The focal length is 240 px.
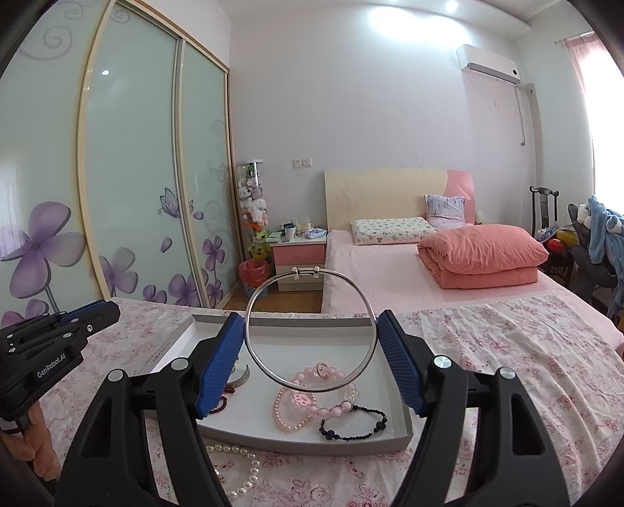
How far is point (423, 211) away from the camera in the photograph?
2.047 meters

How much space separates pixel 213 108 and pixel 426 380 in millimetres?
2312

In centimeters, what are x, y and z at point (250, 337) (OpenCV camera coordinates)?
(-10.0, 13.7, 36.8)

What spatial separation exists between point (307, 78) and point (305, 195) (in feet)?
3.874

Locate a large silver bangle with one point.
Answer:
[312,386]

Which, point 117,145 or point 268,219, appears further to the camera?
point 268,219

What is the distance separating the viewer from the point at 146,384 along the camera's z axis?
2.49 inches

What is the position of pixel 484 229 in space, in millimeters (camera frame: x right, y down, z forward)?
(962, -132, 1082)

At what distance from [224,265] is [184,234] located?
1.929 ft

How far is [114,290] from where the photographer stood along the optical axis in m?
0.843

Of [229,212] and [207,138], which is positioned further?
[229,212]

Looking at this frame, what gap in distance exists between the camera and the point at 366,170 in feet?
6.665

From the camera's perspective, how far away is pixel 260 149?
2.117 m

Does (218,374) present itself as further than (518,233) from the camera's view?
No

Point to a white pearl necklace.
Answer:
[244, 468]

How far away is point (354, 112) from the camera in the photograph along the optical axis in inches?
76.07

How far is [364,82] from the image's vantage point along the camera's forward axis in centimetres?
182.6

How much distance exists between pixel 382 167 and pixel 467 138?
39.95 inches

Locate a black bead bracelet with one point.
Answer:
[353,423]

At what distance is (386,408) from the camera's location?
0.715ft
